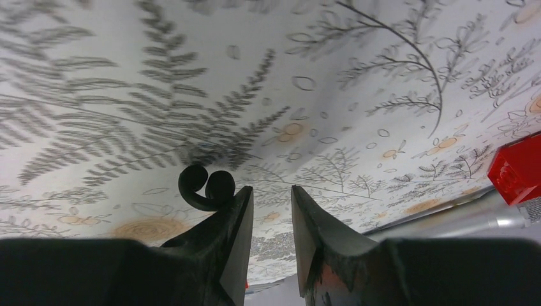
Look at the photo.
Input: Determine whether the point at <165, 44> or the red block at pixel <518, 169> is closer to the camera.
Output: The point at <165, 44>.
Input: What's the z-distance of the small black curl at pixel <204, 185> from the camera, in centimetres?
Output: 13.8 centimetres from the camera.
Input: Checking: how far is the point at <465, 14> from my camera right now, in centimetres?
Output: Its depth is about 9.0 centimetres.
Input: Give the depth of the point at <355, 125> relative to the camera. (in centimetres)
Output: Around 13.1 centimetres.
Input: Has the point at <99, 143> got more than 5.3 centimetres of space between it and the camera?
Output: Yes
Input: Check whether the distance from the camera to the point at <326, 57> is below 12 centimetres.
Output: Yes
